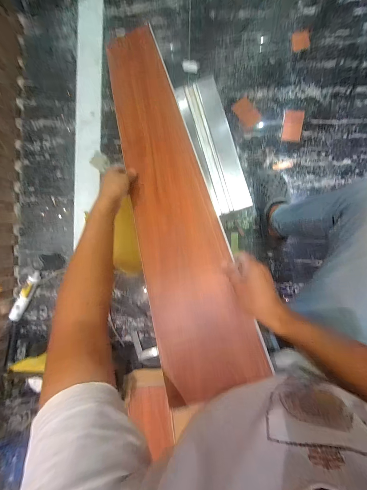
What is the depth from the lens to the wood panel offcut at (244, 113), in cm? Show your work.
Edge pixels: (236, 100), (255, 126)
Actual size across the view ≈ 13.1 cm
Apparent size = √((255 - 236)² + (126 - 100)²) = 32 px
Focal length ≈ 210 px
Depth = focal length · actual size / apparent size = 210 · 13.1 / 32 = 86.0 cm
